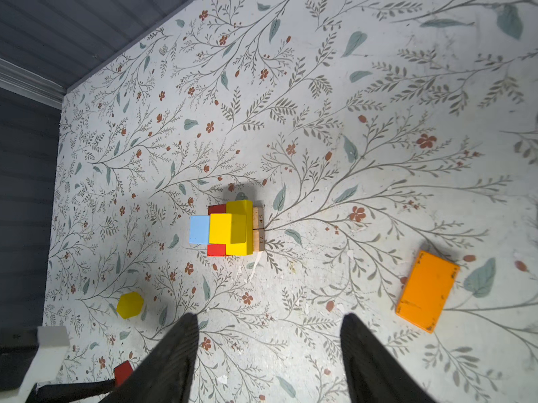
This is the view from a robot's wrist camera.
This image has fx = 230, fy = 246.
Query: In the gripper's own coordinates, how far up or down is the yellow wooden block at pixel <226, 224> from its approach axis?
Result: 4.4 centimeters down
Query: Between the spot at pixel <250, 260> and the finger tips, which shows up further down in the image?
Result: the finger tips
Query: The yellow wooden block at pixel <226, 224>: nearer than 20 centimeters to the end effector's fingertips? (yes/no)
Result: yes
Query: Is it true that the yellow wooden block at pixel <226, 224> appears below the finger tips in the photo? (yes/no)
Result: no
